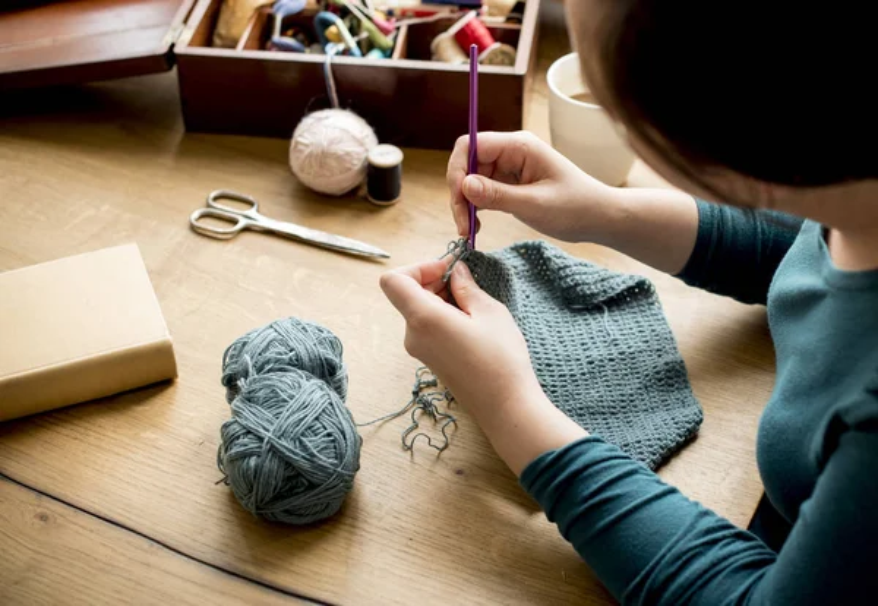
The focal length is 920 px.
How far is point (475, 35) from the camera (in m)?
1.076
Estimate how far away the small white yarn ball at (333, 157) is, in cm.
97.2
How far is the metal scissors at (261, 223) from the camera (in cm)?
94.2
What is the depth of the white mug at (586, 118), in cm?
97.9
